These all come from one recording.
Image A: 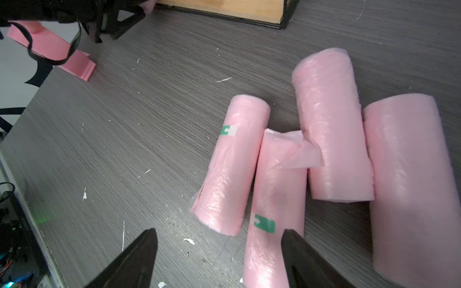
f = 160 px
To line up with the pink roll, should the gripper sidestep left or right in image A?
right
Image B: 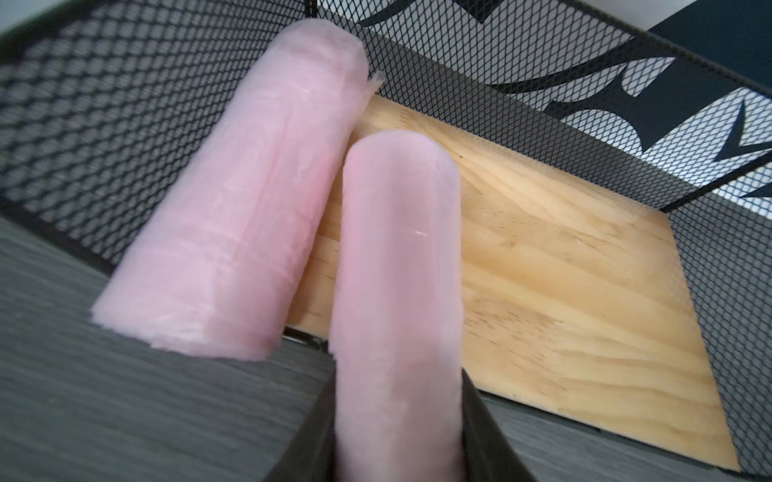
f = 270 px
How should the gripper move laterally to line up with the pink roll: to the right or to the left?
left
